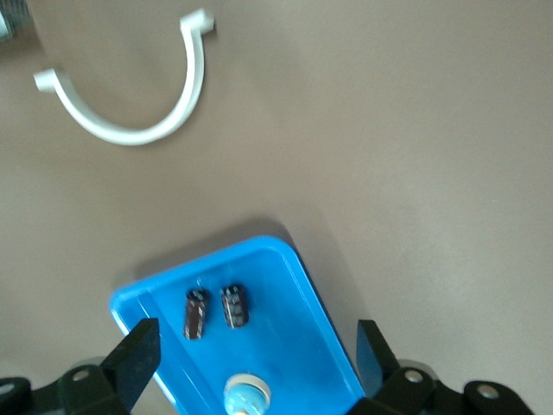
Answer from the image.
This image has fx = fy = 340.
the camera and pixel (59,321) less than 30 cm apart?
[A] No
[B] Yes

A

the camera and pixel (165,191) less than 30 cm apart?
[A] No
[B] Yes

A

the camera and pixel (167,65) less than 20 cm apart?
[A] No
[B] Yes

A

